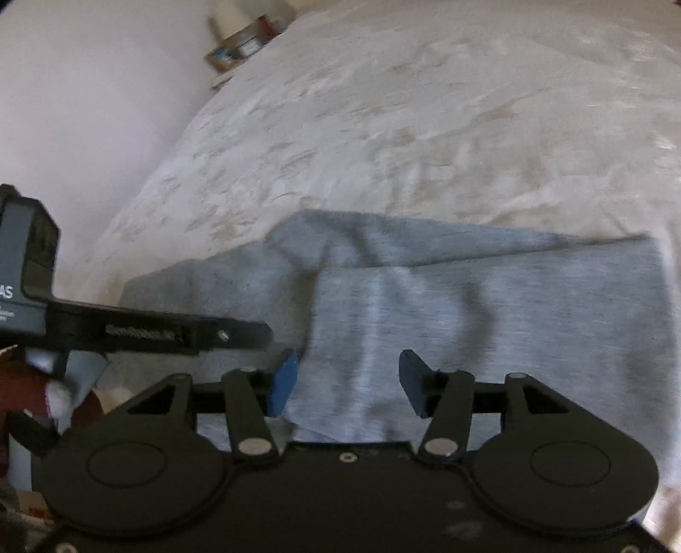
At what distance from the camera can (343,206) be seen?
0.358 meters

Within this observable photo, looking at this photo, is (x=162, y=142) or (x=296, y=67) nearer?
(x=296, y=67)

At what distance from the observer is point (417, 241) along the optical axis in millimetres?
291

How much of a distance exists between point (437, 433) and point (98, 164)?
176.6 cm

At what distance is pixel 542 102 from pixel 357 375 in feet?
1.305

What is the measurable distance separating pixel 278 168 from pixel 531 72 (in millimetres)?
426

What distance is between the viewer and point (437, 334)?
0.238 m

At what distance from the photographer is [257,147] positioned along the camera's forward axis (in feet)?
1.756

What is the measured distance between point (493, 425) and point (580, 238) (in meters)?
0.173

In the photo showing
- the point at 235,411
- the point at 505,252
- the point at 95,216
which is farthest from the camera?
the point at 95,216

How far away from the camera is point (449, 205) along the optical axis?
29.4 cm

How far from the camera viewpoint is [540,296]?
8.44 inches

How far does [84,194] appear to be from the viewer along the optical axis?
109.6 centimetres

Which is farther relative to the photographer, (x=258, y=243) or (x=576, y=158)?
(x=258, y=243)

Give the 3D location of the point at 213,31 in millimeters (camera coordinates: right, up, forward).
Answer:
(-923, 1778, 1498)

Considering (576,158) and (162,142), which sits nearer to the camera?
(576,158)

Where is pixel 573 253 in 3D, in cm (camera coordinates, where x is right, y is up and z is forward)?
(18.6, 3.0, 21.4)

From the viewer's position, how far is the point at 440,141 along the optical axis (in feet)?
1.119

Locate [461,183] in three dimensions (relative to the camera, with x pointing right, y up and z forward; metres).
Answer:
(0.117, 0.108, 0.299)

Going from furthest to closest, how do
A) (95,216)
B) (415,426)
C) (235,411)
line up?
(95,216) → (415,426) → (235,411)

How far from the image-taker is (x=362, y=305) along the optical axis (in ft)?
0.905

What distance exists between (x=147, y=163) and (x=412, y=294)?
5.656 ft

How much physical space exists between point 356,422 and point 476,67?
532 mm
